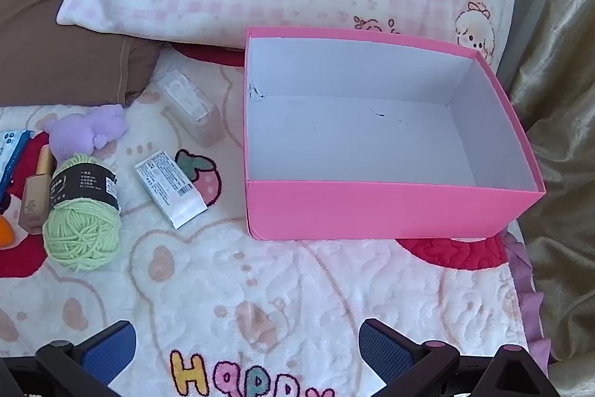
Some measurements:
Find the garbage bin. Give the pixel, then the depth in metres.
Not in this picture.
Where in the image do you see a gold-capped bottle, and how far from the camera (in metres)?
(36, 194), 0.360 meters
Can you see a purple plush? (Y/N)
Y.
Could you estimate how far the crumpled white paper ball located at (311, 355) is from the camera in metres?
Can't see any crumpled white paper ball.
